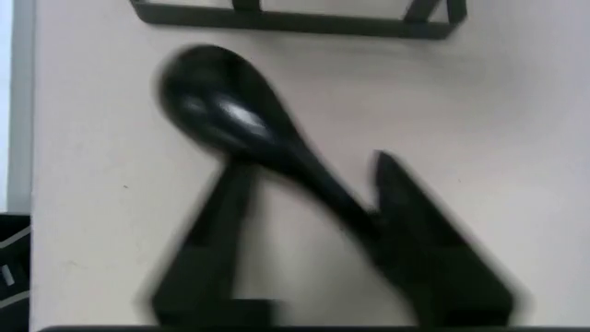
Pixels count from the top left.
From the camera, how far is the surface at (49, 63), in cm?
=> 12.7 cm.
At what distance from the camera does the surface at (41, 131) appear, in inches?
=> 4.9 in.
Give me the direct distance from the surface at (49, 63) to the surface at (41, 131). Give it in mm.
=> 30 mm.
